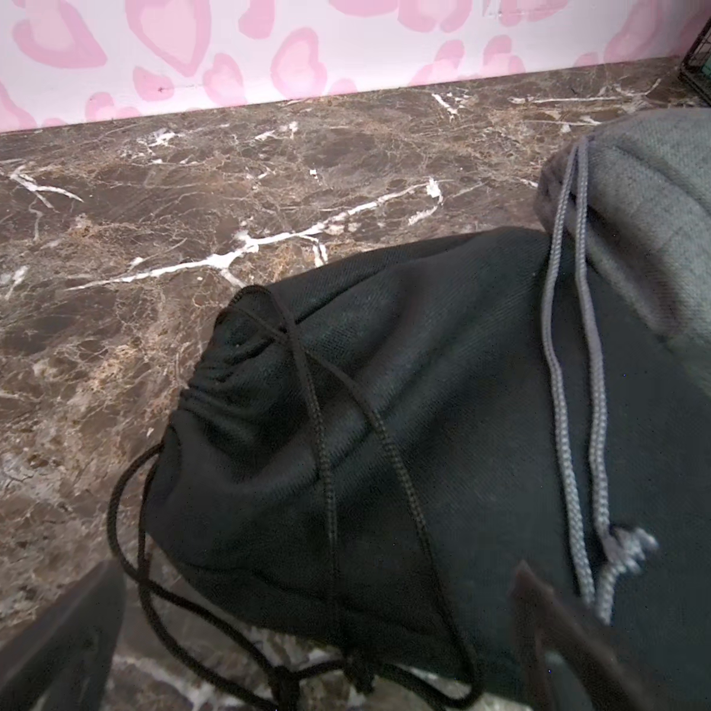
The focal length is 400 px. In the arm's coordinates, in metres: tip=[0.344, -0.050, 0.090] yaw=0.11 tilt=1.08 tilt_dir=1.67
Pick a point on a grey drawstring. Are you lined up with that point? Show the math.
Grey drawstring: pixel (628, 544)
Where the gripper would land, going straight down: (312, 595)
Error right in the picture: about 0.088 m
Error up in the picture: about 0.008 m
Picture right, in the arm's axes = (cos(yaw), sin(yaw)) = (cos(0.11), sin(0.11)) = (0.994, 0.110)
Picture up, in the arm's axes = (-sin(yaw), cos(yaw)) = (-0.110, 0.994)
Move = error right * picture right + error up * picture up = 0.088 * (0.994, 0.110) + 0.008 * (-0.110, 0.994) = (0.087, 0.018) m
Goal = tip + move = (0.344, -0.050) + (0.087, 0.018) = (0.431, -0.032) m
Length of the move = sqrt(0.087^2 + 0.018^2) = 0.089 m
Lined up (within 0.02 m)? 0.089 >= 0.02, so no
